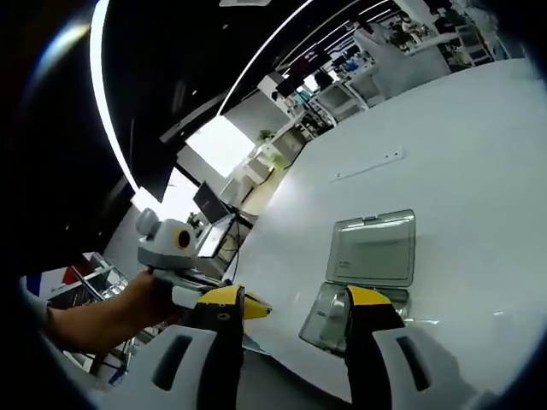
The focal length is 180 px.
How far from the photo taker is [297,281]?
1.407 ft

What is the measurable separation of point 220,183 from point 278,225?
3.907 metres

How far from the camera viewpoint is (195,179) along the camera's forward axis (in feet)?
3.220

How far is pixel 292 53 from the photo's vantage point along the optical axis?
12.377ft

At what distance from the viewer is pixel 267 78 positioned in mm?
4346

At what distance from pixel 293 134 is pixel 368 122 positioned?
3322mm

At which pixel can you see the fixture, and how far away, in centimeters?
(329, 316), 29.1 centimeters

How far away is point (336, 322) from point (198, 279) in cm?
24.5

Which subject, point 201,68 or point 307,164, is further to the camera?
point 201,68

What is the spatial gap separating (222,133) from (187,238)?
4.895m

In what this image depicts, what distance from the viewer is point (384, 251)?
254 mm

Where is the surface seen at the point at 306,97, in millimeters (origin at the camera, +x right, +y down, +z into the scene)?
(382, -2342, 3317)

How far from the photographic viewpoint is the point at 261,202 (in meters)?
3.574

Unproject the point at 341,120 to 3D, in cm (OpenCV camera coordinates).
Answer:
(63.6, -105.3, 191.7)

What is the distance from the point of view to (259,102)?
4.993m

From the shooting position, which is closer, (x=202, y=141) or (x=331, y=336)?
(x=331, y=336)

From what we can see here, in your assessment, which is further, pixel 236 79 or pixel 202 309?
pixel 236 79

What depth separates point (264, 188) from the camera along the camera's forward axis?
13.570ft

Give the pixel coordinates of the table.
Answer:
(479, 154)
